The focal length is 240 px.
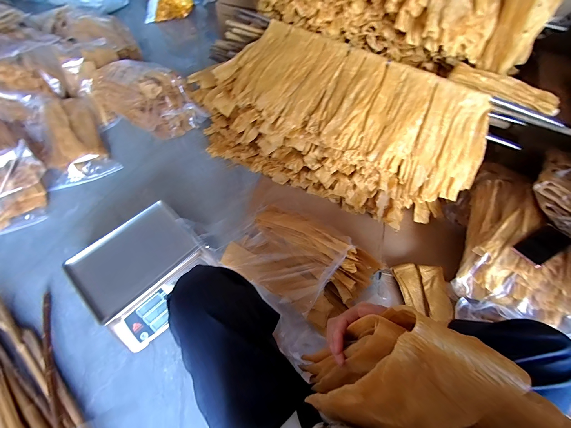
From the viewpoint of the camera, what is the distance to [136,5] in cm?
164.9

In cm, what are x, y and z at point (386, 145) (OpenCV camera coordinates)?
(31.3, -21.0, 75.4)

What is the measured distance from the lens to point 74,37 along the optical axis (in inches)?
47.38

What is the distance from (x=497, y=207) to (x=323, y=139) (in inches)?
23.70

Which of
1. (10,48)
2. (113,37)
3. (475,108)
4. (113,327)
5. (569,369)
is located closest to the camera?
(569,369)

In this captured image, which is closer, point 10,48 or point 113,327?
point 113,327

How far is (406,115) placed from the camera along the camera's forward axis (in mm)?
772

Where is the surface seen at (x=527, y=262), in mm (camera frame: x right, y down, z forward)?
(663, 132, 669)

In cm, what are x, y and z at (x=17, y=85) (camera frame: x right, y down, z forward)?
(-102.7, -49.3, 93.3)

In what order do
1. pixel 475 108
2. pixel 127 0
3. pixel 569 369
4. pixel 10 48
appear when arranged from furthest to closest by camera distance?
pixel 127 0, pixel 10 48, pixel 475 108, pixel 569 369

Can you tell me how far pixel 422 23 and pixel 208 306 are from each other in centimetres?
98.8

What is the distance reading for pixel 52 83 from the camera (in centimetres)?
100.4

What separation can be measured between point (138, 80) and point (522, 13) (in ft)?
4.028

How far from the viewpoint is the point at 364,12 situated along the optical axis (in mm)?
836

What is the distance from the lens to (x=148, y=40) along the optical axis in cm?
178.3

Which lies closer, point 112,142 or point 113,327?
point 113,327

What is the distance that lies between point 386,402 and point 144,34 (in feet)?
7.823

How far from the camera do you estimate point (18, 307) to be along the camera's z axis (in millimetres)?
700

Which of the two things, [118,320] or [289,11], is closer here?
[118,320]

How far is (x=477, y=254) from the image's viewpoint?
72.5cm

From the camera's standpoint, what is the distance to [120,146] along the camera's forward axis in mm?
1041

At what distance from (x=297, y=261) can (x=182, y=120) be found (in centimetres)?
78.0

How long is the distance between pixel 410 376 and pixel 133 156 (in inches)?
45.75
